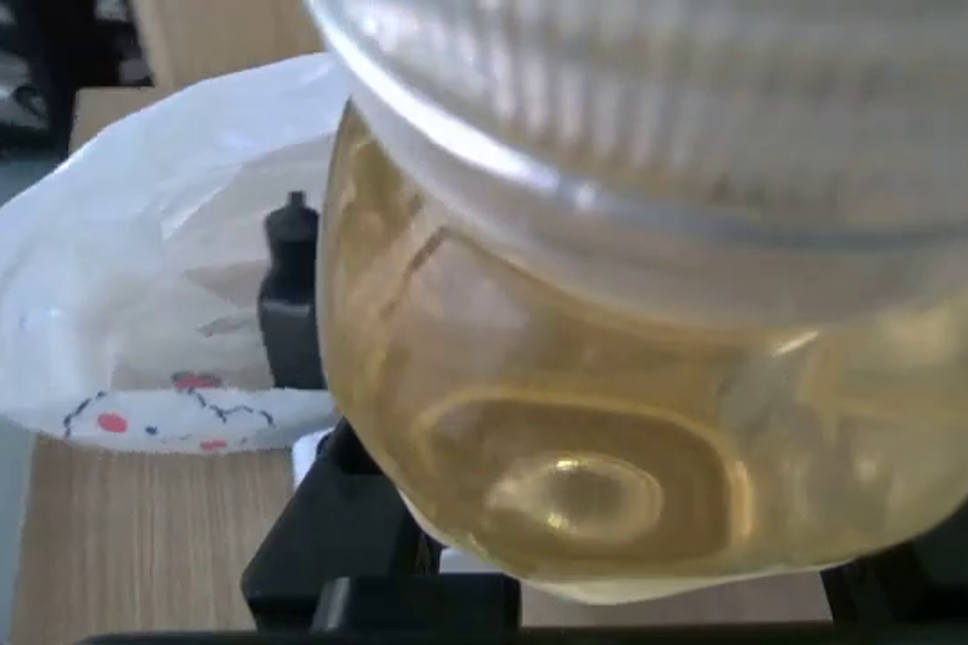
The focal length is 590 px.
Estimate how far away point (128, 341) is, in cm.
38.6
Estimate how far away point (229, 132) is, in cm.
33.5
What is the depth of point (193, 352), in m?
0.40
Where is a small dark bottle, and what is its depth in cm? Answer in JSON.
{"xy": [289, 321], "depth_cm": 34.4}
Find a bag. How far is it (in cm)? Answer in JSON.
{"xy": [123, 249], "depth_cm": 36.1}
